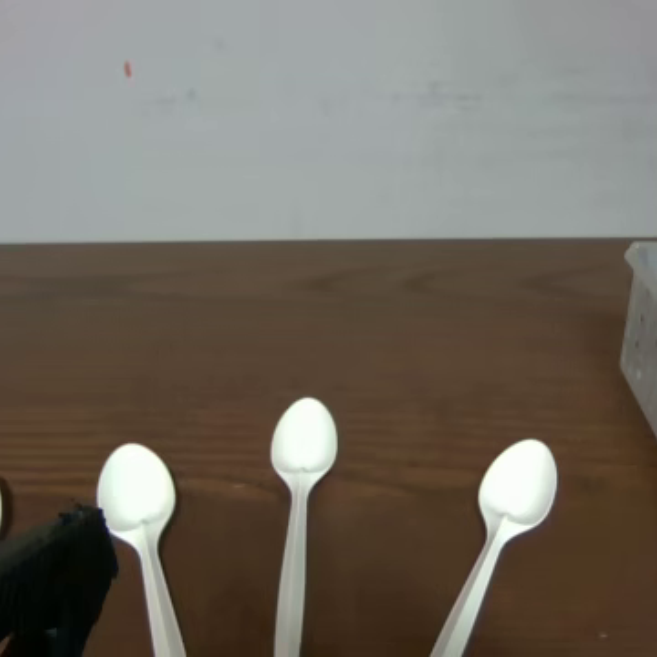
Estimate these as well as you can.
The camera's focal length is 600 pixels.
If a text caption were centered exactly between the white plastic utensil at pixel (300,444) and the spoon at pixel (519,482), on which side of the caption would the spoon at pixel (519,482) be: left or right?
Answer:
right
Which direction should a lid resting on the white plastic utensil at pixel (300,444) be shifted in the image to cover the spoon at pixel (519,482) instead, left or right?
Answer:
right
